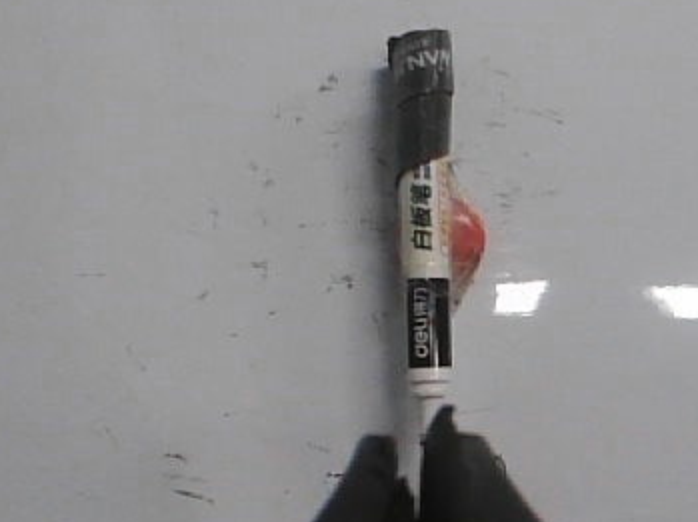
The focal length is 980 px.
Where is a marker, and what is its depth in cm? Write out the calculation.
Pixel: (423, 51)
Edges: (418, 30), (439, 404)
Apparent size = sqrt((439 - 418)^2 + (404 - 30)^2) = 375 px
Physical size ≈ 11.7 cm
Distance = focal length * physical size / apparent size = 980 * 11.7 / 375 = 30.6 cm
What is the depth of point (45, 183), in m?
0.337
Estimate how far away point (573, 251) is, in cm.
33.2
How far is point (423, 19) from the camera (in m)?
0.340
